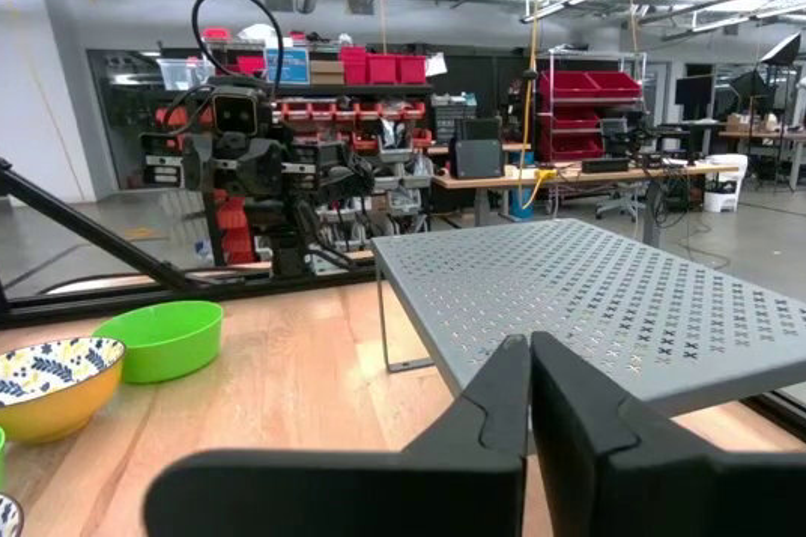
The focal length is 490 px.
- Forward gap along the approach axis between gripper tips and the patterned bowl near (74, 393)?
a) 0.468 metres b) 0.232 metres c) 1.898 metres d) 0.943 metres
- b
- In the wrist-mounted camera's picture, how far above or below the tool's aim does the patterned bowl near (74, 393) appear?
a) up 0.172 metres b) down 0.172 metres
- b
- Is the patterned bowl near (74, 393) left or right of the robot hand?
a) right b) left
- b
